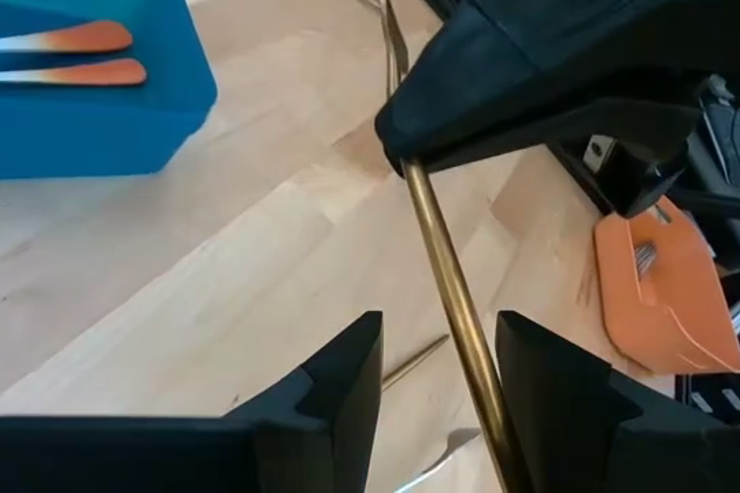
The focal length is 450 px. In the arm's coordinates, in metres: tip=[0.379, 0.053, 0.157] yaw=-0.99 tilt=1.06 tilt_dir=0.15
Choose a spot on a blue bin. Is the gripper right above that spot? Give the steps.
Blue bin: pixel (39, 130)
Spot straight below the gripper: (221, 429)
Error right in the picture ≈ -0.112 m
Error up in the picture ≈ 0.097 m
Picture right, in the arm's axes = (cos(yaw), sin(yaw)) = (cos(-0.99), sin(-0.99)) = (0.549, -0.836)
Picture up, in the arm's axes = (-sin(yaw), cos(yaw)) = (0.836, 0.549)
Move = error right * picture right + error up * picture up = -0.112 * (0.549, -0.836) + 0.097 * (0.836, 0.549) = (0.020, 0.147) m
New position = tip + move = (0.379, 0.053) + (0.020, 0.147) = (0.399, 0.200) m
Length of the move = sqrt(0.020^2 + 0.147^2) = 0.148 m
Lined up (within 0.02 m)? 0.148 >= 0.02, so no
